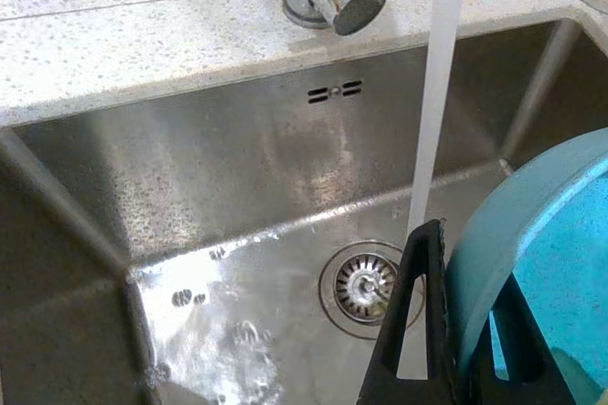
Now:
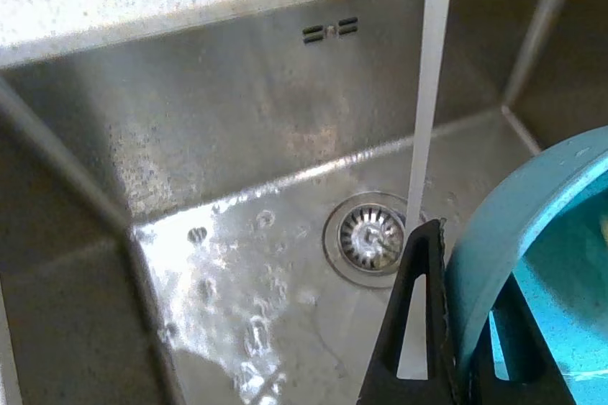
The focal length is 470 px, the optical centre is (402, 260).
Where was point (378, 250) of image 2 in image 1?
[373, 299]
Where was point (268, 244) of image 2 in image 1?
[264, 290]
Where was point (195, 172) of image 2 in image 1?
[197, 218]
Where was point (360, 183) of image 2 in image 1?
[358, 231]
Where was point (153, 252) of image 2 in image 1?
[150, 294]
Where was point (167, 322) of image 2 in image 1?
[159, 364]
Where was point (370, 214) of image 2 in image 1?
[366, 263]
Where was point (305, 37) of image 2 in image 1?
[310, 98]
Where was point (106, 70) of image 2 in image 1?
[117, 127]
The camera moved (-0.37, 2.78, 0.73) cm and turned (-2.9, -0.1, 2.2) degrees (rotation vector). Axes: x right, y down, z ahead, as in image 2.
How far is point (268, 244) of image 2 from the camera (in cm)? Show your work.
In image 1: (264, 290)
Lens distortion: small
Corrected for the turn = (264, 290) rotated by (2.9, 0.1, -2.2) degrees = (266, 271)
Shift in y = 271 − 244 = 27 px
Pixels from centre = 271 − 260 = 11 px
Depth = (focal length × move down − pixels from centre × move ahead) ÷ shift = (470 × 2.78 − 11 × 0.73) ÷ 27 = (1306.6 − 8.03) ÷ 27 = 1298.57 ÷ 27 = 48.1 cm
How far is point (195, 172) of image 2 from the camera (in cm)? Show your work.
In image 1: (197, 218)
Lens distortion: small
Corrected for the turn = (197, 218) rotated by (2.9, 0.1, -2.2) degrees = (195, 202)
Shift in y = 202 − 172 = 30 px
Pixels from centre = 202 − 260 = -58 px
Depth = (focal length × move down − pixels from centre × move ahead) ÷ shift = (470 × 2.78 − (-58) × 0.73) ÷ 30 = (1306.6 − (-42.34)) ÷ 30 = 1348.94 ÷ 30 = 45.0 cm
